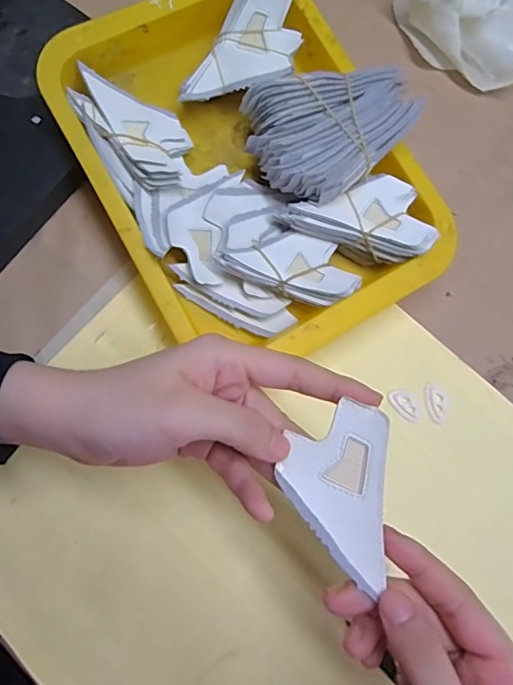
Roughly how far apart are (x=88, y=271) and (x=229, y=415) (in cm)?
17.7

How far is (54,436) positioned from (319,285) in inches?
7.10

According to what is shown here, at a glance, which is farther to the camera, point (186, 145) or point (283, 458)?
point (186, 145)

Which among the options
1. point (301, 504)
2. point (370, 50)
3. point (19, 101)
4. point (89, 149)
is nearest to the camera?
point (301, 504)

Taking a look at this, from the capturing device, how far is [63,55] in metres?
0.305

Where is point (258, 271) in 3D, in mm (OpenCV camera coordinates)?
(0, -47, 332)

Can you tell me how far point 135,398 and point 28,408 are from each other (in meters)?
0.054

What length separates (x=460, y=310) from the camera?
381mm

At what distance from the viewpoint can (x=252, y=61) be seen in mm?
333

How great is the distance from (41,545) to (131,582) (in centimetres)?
5.9

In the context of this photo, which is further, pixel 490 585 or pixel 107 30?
pixel 490 585

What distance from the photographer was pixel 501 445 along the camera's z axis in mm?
368

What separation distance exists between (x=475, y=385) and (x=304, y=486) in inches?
6.79

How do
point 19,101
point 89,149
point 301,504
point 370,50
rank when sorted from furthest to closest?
point 370,50 → point 19,101 → point 89,149 → point 301,504

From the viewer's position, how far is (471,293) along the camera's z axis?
1.257 ft

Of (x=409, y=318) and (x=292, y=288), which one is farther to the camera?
(x=409, y=318)

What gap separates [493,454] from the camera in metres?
0.368

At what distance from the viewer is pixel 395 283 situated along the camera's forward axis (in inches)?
13.44

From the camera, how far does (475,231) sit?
1.277ft

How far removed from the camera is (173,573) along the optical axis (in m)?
0.338

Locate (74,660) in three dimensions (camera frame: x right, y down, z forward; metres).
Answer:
(-0.106, 0.178, 0.321)

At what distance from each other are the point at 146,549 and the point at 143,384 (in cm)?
14.1

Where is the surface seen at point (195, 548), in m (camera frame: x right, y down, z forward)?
(-0.039, 0.123, 0.342)
